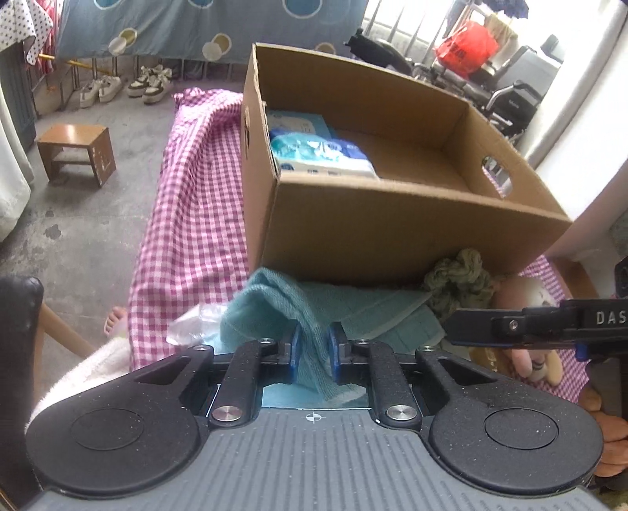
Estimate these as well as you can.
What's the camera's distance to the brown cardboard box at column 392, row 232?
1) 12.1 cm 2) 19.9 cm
2) 19.9 cm
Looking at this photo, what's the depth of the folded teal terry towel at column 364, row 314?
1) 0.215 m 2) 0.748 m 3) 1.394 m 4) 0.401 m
1) 0.215 m
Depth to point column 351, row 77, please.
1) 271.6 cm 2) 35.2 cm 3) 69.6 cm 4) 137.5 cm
2) 35.2 cm
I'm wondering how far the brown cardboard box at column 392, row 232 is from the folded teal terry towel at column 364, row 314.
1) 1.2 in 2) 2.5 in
2) 2.5 in
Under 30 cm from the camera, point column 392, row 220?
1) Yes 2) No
1) Yes
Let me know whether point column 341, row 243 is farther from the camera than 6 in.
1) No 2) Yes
2) Yes
